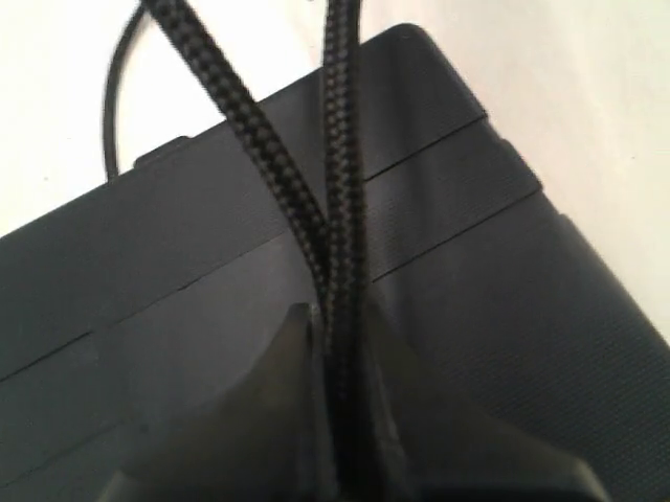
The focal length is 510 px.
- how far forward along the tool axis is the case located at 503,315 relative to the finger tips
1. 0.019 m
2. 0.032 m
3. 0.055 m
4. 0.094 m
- 3
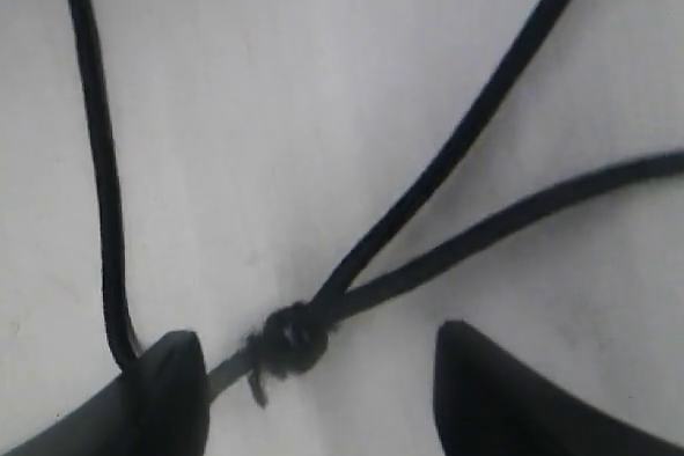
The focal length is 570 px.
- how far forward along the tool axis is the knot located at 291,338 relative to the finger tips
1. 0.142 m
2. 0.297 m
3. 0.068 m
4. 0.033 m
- 3
